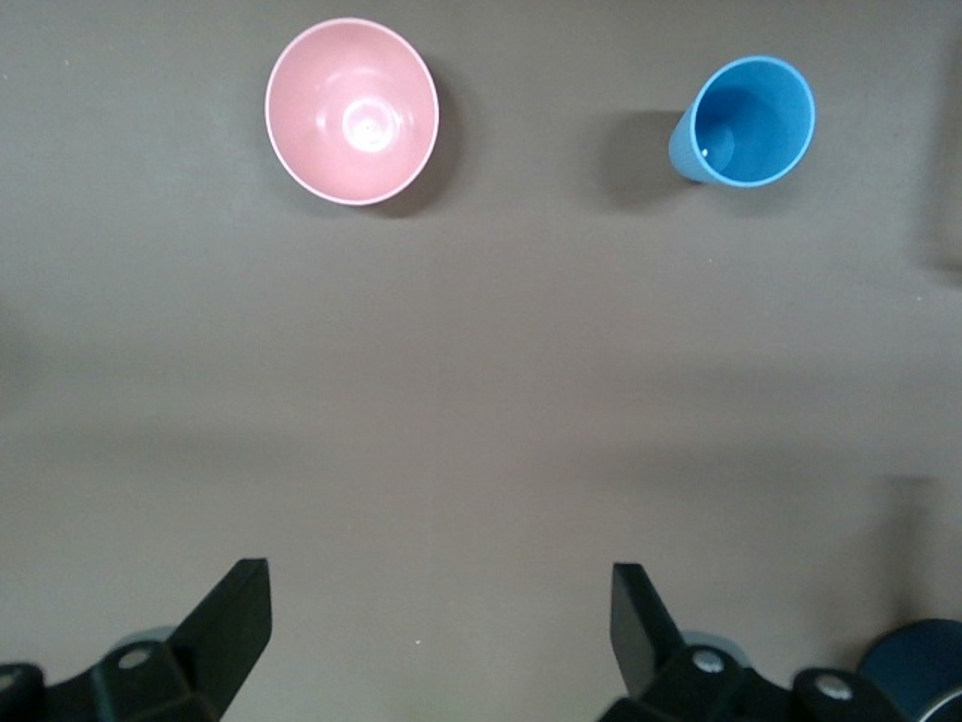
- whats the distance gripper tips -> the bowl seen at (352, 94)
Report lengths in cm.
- 43.7 cm.
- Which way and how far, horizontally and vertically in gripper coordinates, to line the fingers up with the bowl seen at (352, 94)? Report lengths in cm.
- Left 9.6 cm; up 24.5 cm.
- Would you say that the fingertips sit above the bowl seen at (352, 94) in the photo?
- No.
